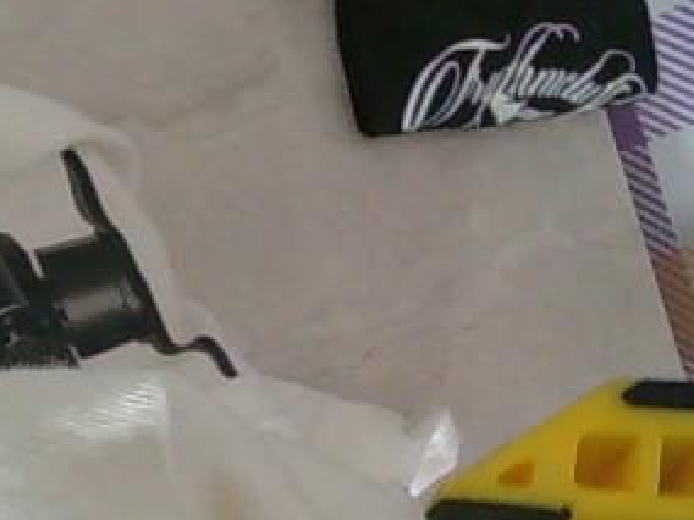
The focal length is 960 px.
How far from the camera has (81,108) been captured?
38.6cm

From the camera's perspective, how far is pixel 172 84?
0.421 meters

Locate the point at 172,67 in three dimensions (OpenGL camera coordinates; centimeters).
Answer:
(-7.7, 8.4, -42.4)

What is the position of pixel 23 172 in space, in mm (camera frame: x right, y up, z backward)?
(-105, 28, -311)

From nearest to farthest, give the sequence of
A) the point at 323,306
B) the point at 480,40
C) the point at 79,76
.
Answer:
the point at 79,76
the point at 323,306
the point at 480,40

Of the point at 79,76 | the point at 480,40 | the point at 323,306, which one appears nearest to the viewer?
the point at 79,76

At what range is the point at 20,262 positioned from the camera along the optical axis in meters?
0.293

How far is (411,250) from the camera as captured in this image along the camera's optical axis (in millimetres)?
504

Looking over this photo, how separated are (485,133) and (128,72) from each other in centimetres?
24.4

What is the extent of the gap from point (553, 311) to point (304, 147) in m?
0.203

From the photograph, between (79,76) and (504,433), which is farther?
(504,433)

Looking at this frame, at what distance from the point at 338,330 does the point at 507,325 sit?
13.3 cm

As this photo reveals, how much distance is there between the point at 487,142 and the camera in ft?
1.897

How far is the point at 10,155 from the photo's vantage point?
30.7 cm

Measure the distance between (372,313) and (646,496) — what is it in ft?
1.070

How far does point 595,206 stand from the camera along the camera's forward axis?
64.7cm

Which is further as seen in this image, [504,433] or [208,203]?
[504,433]

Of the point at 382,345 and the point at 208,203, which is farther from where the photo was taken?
the point at 382,345

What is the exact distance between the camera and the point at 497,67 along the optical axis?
0.528 m

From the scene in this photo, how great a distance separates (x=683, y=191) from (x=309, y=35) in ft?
1.238

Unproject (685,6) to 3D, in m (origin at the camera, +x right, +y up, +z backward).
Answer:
(0.249, 0.187, -0.721)

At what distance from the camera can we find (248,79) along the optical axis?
17.89 inches

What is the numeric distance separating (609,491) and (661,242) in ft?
2.112
